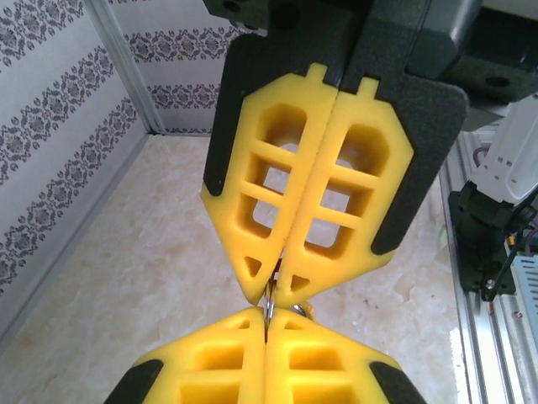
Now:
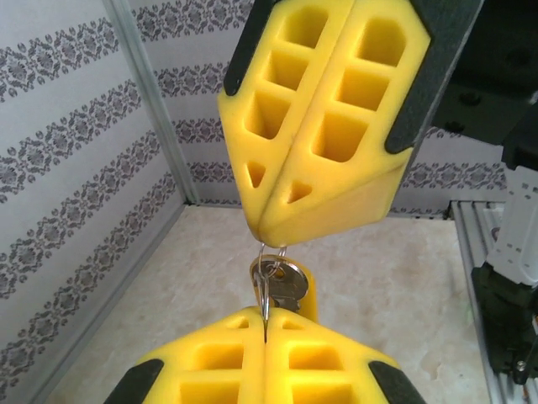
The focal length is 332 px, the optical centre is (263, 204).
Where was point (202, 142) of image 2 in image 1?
[162, 61]
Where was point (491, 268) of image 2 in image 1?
[474, 188]
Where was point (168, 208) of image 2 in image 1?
[130, 138]
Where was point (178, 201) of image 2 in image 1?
[141, 131]
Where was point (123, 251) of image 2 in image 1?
[82, 186]
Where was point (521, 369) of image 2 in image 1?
[490, 286]
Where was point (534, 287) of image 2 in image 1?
[516, 205]
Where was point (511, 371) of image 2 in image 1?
[480, 289]
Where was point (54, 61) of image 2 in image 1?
out of view
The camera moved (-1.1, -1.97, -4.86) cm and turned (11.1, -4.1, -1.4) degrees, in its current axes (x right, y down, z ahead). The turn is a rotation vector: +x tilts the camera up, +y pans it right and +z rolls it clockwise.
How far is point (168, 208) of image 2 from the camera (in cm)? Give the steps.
Match in image 1: (130, 138)
Lens distortion: small
Without the rotation = (130, 138) rotated by (-11.1, 4.1, 1.4) degrees = (160, 201)
Shift in x = 160 − 168 = -8 px, too small to triangulate
Depth ≈ 97.0 cm
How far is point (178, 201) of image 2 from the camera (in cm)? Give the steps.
Match in image 1: (141, 131)
Lens distortion: small
Without the rotation = (141, 131) rotated by (-11.1, 4.1, 1.4) degrees = (171, 195)
Shift in x = 171 − 178 = -7 px, too small to triangulate
Depth ≈ 101.4 cm
